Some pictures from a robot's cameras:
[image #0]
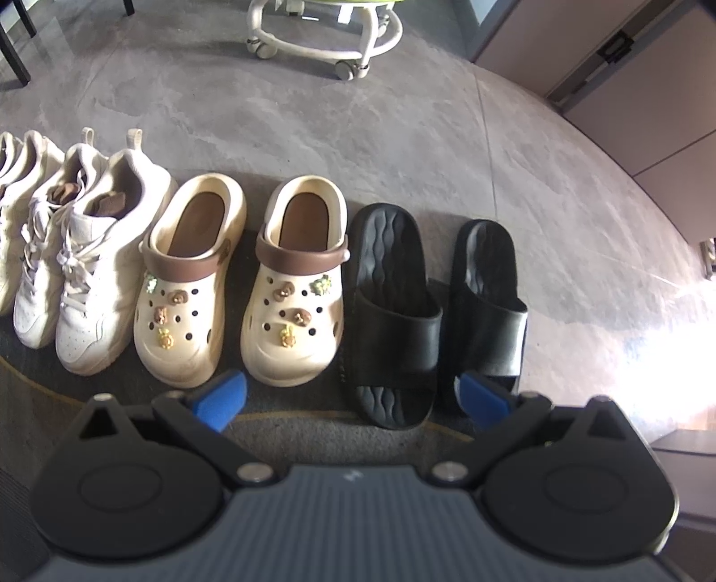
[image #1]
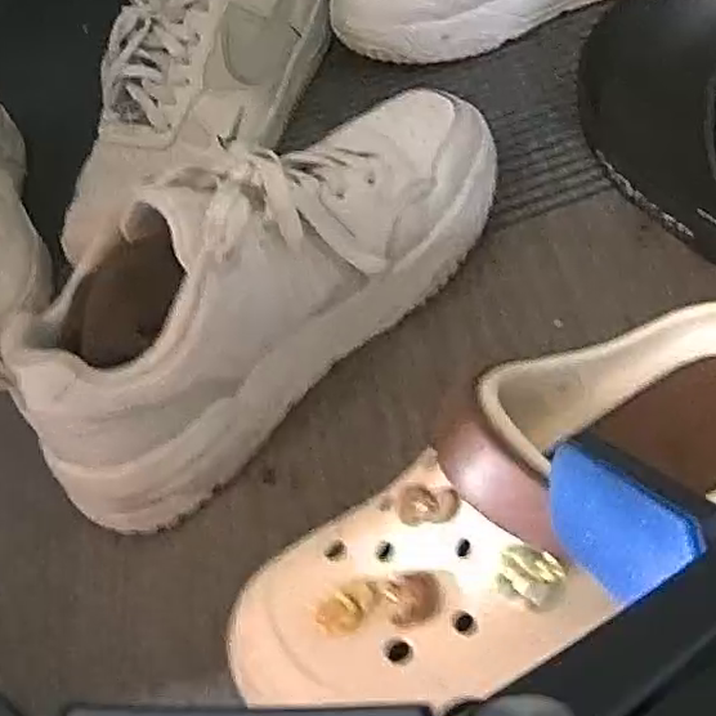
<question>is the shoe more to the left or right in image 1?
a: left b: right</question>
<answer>a</answer>
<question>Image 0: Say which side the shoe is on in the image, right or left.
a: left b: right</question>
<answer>a</answer>
